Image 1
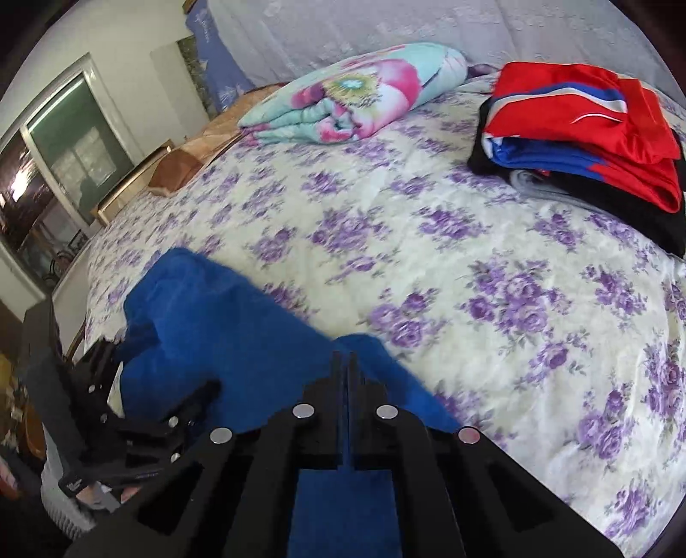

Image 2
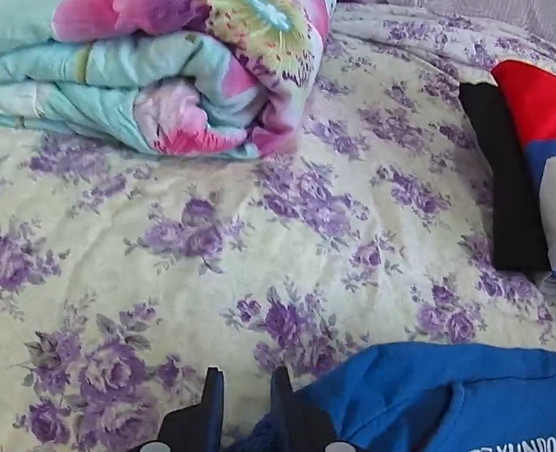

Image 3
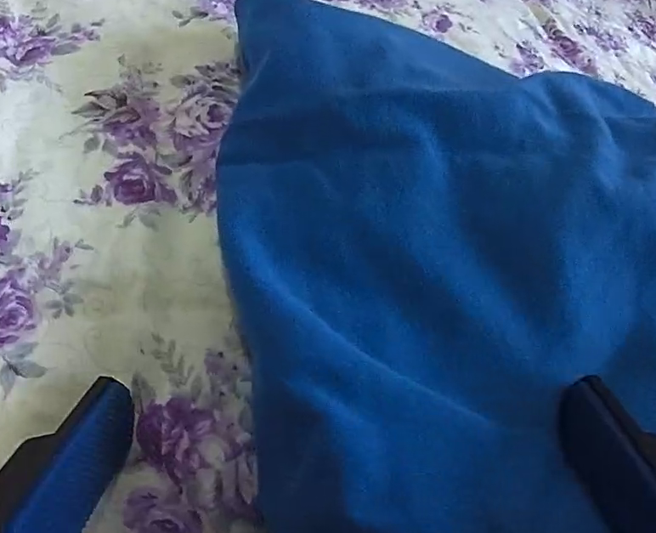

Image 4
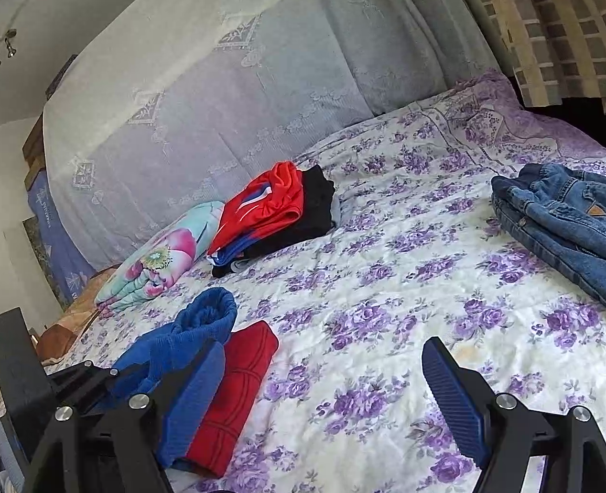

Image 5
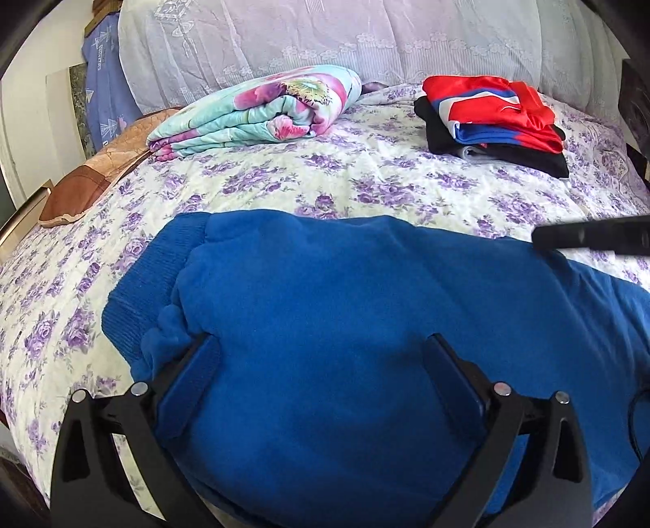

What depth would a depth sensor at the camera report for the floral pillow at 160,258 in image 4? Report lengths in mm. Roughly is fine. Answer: 712 millimetres or so.
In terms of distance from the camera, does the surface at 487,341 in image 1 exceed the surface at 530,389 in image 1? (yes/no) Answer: yes
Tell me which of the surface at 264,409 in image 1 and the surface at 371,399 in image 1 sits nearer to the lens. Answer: Going with the surface at 371,399 in image 1.
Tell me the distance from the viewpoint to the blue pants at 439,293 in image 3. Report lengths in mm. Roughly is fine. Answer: Roughly 101 millimetres from the viewpoint.
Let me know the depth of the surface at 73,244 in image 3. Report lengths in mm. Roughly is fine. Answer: Somewhere near 120 millimetres.
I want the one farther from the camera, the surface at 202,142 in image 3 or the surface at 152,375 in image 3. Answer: Farther: the surface at 202,142 in image 3
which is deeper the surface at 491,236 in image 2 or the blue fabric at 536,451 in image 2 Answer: Farther: the surface at 491,236 in image 2
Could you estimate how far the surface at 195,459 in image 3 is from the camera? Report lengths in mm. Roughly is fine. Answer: Looks like 98 millimetres.
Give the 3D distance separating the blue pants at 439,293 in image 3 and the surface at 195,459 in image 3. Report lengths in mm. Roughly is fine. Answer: It's about 59 millimetres.
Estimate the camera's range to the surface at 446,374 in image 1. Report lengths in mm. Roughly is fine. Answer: Depth: 144 millimetres.
